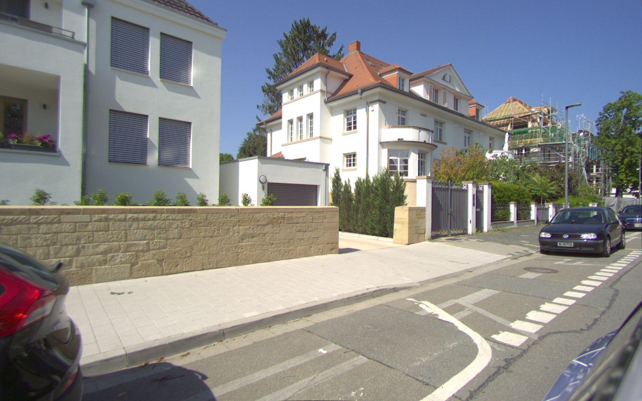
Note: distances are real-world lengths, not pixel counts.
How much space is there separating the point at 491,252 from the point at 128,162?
12.1 meters

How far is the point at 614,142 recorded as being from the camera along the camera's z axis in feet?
160

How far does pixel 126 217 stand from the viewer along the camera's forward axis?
5.89 m

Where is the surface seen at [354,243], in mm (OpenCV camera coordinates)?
(1324, 1556, 11547)

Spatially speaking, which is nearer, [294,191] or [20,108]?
[20,108]

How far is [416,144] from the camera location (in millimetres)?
21007

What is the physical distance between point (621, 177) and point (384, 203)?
56826 millimetres

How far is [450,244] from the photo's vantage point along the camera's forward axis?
443 inches

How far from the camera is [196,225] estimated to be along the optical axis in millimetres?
6705

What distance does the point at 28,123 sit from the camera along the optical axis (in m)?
9.94

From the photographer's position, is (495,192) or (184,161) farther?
(495,192)

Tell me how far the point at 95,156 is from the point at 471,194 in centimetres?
1438

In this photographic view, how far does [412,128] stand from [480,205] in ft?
24.3

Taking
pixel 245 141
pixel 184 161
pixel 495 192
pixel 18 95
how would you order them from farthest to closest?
pixel 245 141, pixel 495 192, pixel 184 161, pixel 18 95

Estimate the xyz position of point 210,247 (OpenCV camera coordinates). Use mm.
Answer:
(-2200, 1018, 6889)

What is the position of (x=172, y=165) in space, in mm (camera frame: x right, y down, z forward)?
(-5349, -1093, 12308)

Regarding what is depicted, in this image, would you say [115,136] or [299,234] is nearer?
[299,234]

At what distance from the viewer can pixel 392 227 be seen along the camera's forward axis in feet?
40.9

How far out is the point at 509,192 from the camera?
56.4 ft

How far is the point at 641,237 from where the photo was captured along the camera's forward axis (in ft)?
48.6

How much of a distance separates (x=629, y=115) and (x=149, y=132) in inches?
2527

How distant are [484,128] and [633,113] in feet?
111

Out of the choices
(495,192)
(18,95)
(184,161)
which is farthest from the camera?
(495,192)
